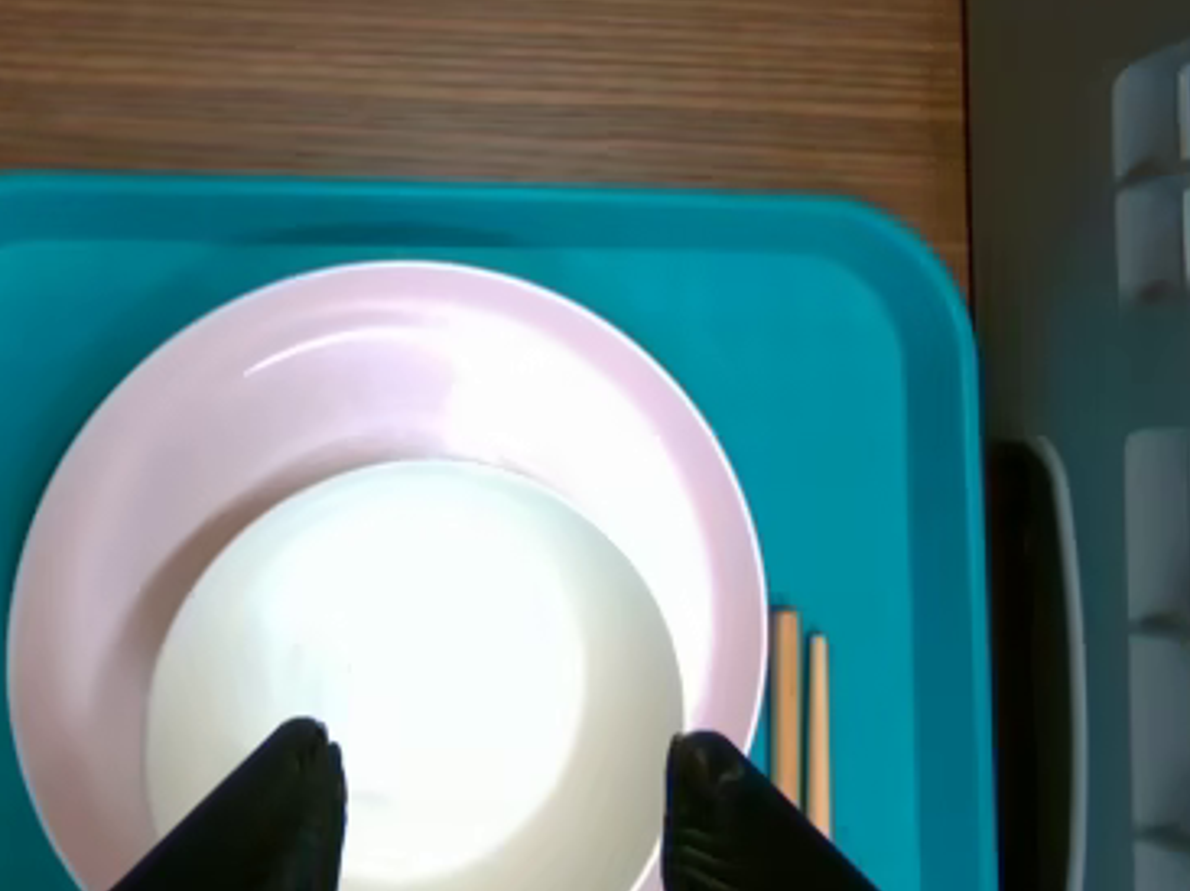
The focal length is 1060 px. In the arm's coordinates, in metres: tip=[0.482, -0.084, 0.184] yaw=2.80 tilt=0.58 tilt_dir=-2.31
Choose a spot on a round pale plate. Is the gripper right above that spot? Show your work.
Round pale plate: pixel (385, 362)
Going straight down, the gripper lands at: (332, 584)
Offset right in the picture ≈ 0.012 m
Offset up in the picture ≈ 0.055 m
Picture right, in the arm's axes = (cos(yaw), sin(yaw)) = (cos(2.80), sin(2.80)) = (-0.942, 0.335)
Picture up, in the arm's axes = (-sin(yaw), cos(yaw)) = (-0.335, -0.942)
Move = offset right × picture right + offset up × picture up = 0.012 × (-0.942, 0.335) + 0.055 × (-0.335, -0.942) = (-0.030, -0.048) m
New position = tip + move = (0.482, -0.084) + (-0.030, -0.048) = (0.452, -0.132) m
Length of the move = √((-0.030)² + (-0.048)²) = 0.057 m
Lined up (within 0.02 m)? 0.057 ≥ 0.02, so no
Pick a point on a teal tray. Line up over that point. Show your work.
Teal tray: pixel (24, 284)
Going straight down, the gripper lands at: (332, 584)
Offset right in the picture ≈ -0.076 m
Offset up in the picture ≈ 0.074 m
Picture right, in the arm's axes = (cos(yaw), sin(yaw)) = (cos(2.80), sin(2.80)) = (-0.942, 0.335)
Picture up, in the arm's axes = (-sin(yaw), cos(yaw)) = (-0.335, -0.942)
Move = offset right × picture right + offset up × picture up = -0.076 × (-0.942, 0.335) + 0.074 × (-0.335, -0.942) = (0.047, -0.095) m
New position = tip + move = (0.482, -0.084) + (0.047, -0.095) = (0.529, -0.179) m
Length of the move = √(0.047² + (-0.095)²) = 0.106 m
Lined up before moving (within 0.02 m)? 0.106 ≥ 0.02, so no
